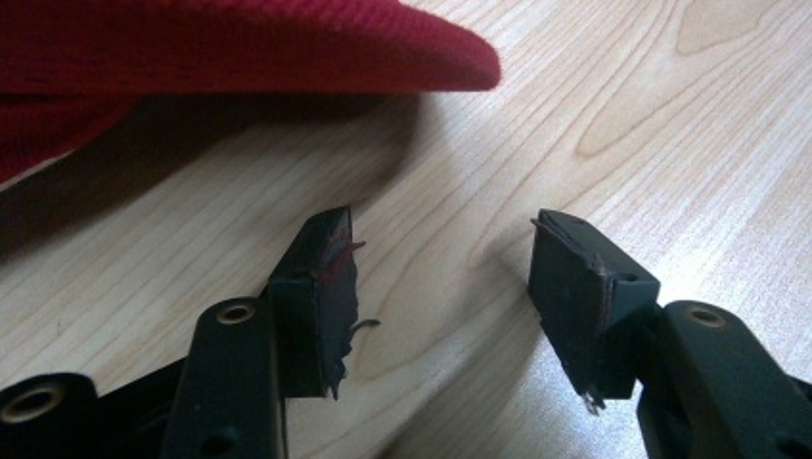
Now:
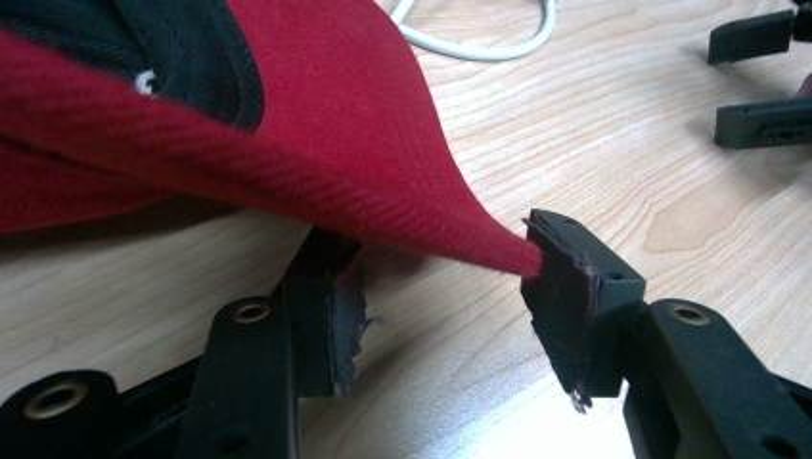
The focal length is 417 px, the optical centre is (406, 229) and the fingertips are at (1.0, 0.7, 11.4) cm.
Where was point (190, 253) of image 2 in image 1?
[161, 227]
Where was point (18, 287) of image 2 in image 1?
[12, 287]
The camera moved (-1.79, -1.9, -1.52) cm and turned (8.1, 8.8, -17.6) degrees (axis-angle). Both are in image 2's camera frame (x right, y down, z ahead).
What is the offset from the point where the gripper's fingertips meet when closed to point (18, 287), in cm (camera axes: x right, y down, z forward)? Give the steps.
Same point in image 1: (12, 287)
Lens distortion: small
With the camera's turn undone = (12, 287) rotated by (-8.1, -8.8, 17.6) degrees = (-144, 205)
Disparity in x = -144 - 18 = -162 px
Pixels from centre = -144 - 406 = -550 px
Depth = (focal length * move right - pixels from centre * move ahead) / disparity = (417 * (-1.79) - (-550) * (-1.52)) / (-162) = (-746.43 - 836) / (-162) = -1582.43 / (-162) = 9.8 cm
Right of the camera = (x - centre x) * depth / focal length = (18 - 406) * 9.8 / 417 = -9.1 cm
Down from the camera = (y - centre y) * depth / focal length = (287 - 229) * 9.8 / 417 = 1.4 cm
Offset = (right, down, depth) - fingertips = (-9.1, 1.4, 9.8) - (1.0, 0.7, 11.4) = (-10.1, 0.7, -1.6) cm
Between the fingers? no
